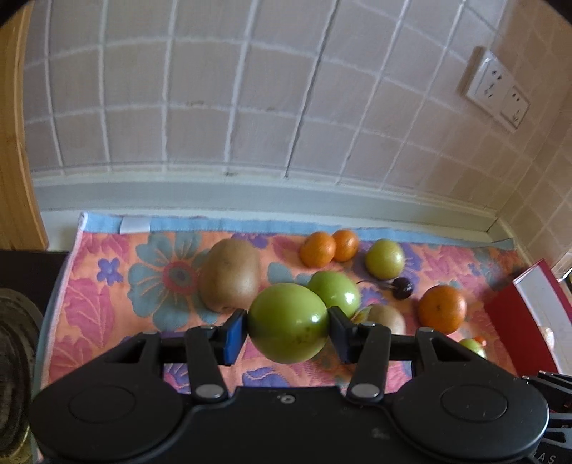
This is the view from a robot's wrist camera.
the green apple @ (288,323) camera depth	5 in
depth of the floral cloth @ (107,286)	8 in
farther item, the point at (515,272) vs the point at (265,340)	the point at (515,272)
